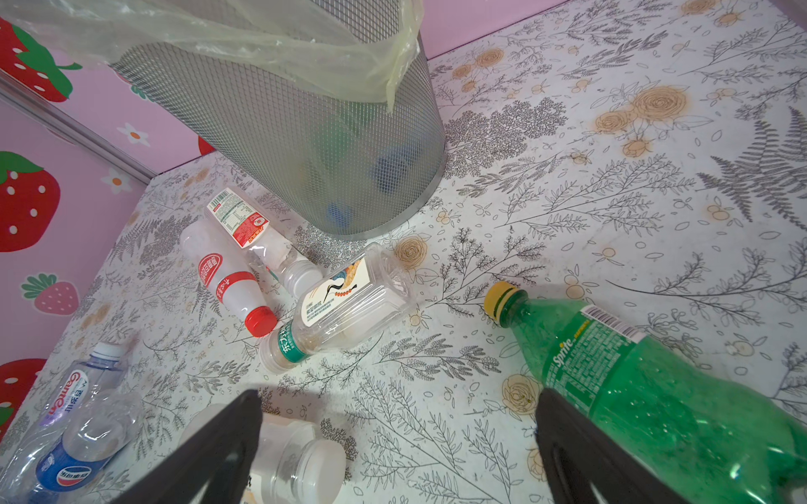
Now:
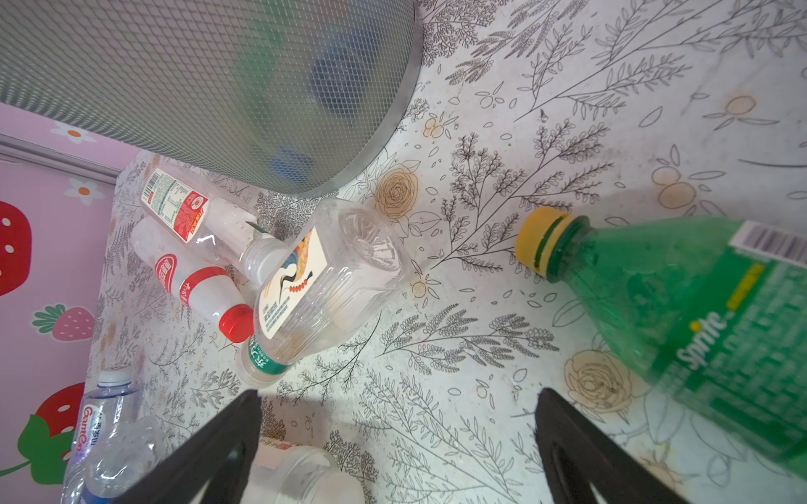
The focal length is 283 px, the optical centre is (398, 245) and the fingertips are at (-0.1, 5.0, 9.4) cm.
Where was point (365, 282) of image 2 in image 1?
[391, 299]
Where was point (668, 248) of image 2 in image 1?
[557, 310]
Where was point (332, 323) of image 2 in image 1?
[345, 331]
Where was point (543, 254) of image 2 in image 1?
[498, 308]
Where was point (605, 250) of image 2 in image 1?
[532, 312]
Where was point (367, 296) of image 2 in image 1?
[386, 311]
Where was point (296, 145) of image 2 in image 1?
[348, 202]
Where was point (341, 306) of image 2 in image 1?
[368, 313]
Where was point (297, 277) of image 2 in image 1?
[343, 287]
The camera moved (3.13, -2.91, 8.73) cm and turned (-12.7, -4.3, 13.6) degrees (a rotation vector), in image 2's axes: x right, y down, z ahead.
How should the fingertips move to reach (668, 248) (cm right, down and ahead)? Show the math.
Match in image 1: (557, 310)
Lens distortion: small
With the camera's turn undone = (557, 310) rotated by (12.7, 4.3, -13.6) degrees = (588, 205)
Parallax in x = 588 - 668 = -80 px
Pixels from centre = 588 - 398 = 190 px
Depth = (focal length * move right - pixels from centre * move ahead) / parallax = (283 * 3.13 - 190 * 8.73) / (-80) = (885.79 - 1658.7) / (-80) = -772.91 / (-80) = 9.7 cm
Right of the camera = (x - centre x) * depth / focal length = (668 - 398) * 9.7 / 283 = 9.3 cm
Down from the camera = (y - centre y) * depth / focal length = (248 - 245) * 9.7 / 283 = 0.1 cm
From the fingertips = (right, down, depth) - fingertips = (9.3, 0.1, 9.7) - (-0.1, 5.0, 9.4) = (9.4, -4.9, 0.3) cm
Would closing now pinch that exact spot? no
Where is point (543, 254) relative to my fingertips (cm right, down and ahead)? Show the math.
Match in image 1: (498, 308)
Lens distortion: small, but non-square pixels can throw off triangulation
Depth by eye: about 12.9 cm
Right of the camera = (x - centre x) * depth / focal length = (543 - 398) * 12.9 / 283 = 6.6 cm
Down from the camera = (y - centre y) * depth / focal length = (254 - 245) * 12.9 / 283 = 0.4 cm
From the fingertips = (right, down, depth) - fingertips = (6.6, 0.4, 12.9) - (-0.1, 5.0, 9.4) = (6.7, -4.6, 3.5) cm
Would closing now pinch that exact spot? no
